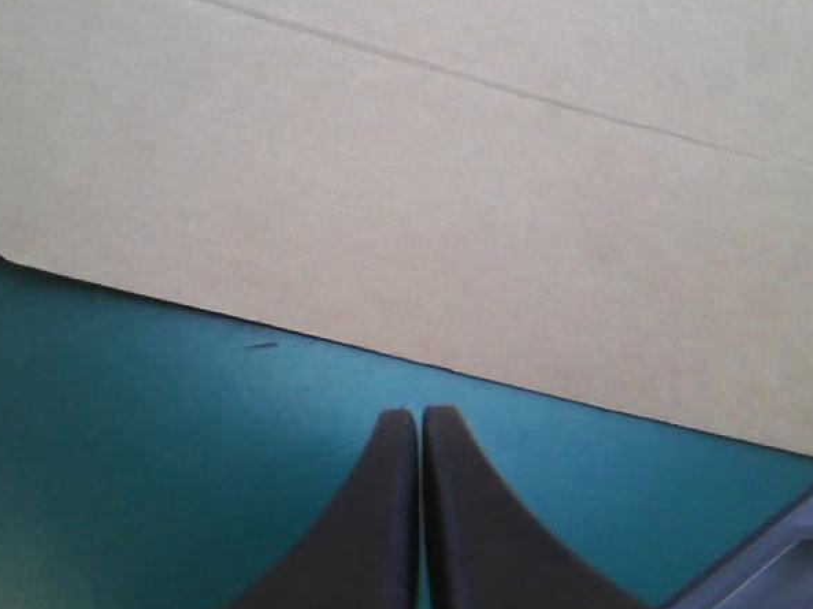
Prompt: How far past the fingertips, in the pointing direction, is the flat board @ (x=433, y=193)? Report lengths in cm.
Response: Around 11.8 cm to go.

Prompt: Vertical misalignment, gripper frame, to the flat board @ (x=433, y=193): how much and which way? Report lengths in cm.
Response: A correction of 2.0 cm up.

